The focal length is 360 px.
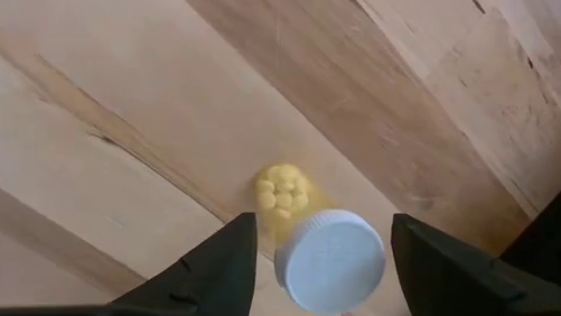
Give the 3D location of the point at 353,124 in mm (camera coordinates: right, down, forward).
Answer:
(29, -13, 145)

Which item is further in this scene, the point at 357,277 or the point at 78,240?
the point at 78,240

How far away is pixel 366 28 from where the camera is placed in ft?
0.45

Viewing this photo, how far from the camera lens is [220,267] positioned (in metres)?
0.07

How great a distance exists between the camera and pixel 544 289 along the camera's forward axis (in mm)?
60

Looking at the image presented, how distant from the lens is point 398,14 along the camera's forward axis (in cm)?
13.8

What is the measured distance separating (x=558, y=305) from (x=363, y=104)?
0.10 meters

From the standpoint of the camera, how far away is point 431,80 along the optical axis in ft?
0.48

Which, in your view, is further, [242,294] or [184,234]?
[184,234]

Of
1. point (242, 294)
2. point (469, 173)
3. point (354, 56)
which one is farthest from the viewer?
point (469, 173)

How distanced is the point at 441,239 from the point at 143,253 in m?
0.11

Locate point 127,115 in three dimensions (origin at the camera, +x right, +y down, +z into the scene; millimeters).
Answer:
(-52, -14, 126)

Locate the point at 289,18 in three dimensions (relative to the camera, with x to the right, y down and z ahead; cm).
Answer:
(0.3, -5.0, 13.0)

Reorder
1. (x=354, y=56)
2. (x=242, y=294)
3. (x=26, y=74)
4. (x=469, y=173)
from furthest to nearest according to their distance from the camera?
(x=469, y=173) → (x=354, y=56) → (x=26, y=74) → (x=242, y=294)

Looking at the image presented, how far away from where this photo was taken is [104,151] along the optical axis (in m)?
0.13

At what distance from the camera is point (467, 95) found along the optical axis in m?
0.15

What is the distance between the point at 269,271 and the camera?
15.2cm

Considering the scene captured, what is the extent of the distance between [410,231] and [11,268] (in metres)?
0.14

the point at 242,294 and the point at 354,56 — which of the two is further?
the point at 354,56

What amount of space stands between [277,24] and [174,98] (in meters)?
0.04

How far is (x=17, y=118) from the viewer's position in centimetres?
11.9

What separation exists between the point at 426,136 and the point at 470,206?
0.04 metres

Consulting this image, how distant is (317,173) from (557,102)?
11.9 centimetres
